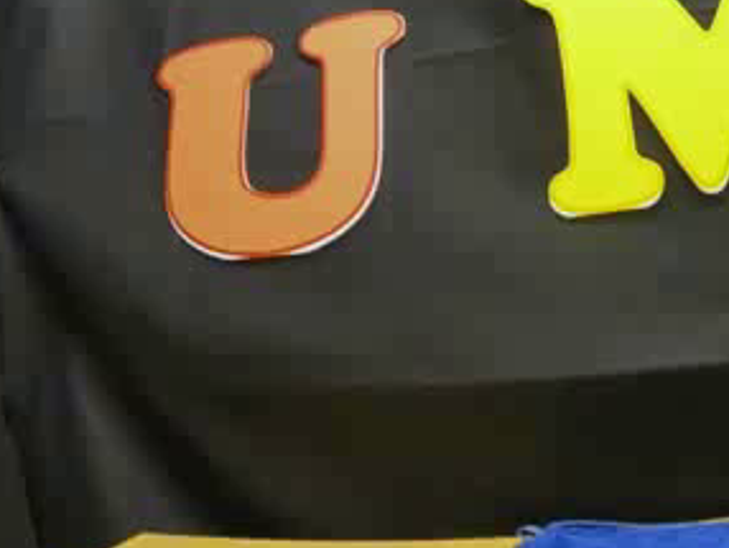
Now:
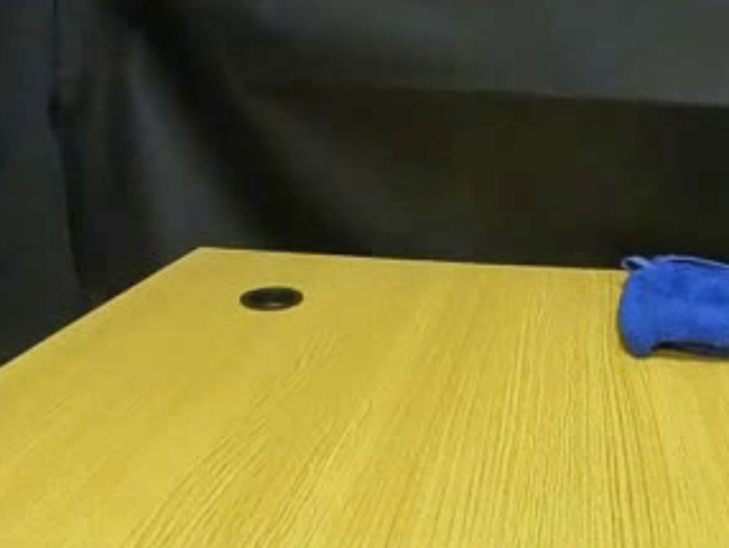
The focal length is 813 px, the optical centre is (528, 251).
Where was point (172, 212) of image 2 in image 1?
[124, 514]
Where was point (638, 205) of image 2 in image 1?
[532, 471]
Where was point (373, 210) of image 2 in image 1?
[297, 504]
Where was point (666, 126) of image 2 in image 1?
[544, 393]
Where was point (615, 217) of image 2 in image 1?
[512, 485]
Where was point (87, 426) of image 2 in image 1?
out of view
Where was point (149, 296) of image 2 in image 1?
out of view
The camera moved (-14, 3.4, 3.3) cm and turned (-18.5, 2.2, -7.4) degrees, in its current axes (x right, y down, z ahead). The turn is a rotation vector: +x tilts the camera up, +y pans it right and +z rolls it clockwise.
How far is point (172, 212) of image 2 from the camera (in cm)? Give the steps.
In image 1: (124, 514)
Lens distortion: too large to triangulate
Estimated depth ≈ 83.2 cm
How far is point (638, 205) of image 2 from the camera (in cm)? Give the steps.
In image 1: (532, 471)
Lens distortion: too large to triangulate
Estimated depth ≈ 73.5 cm
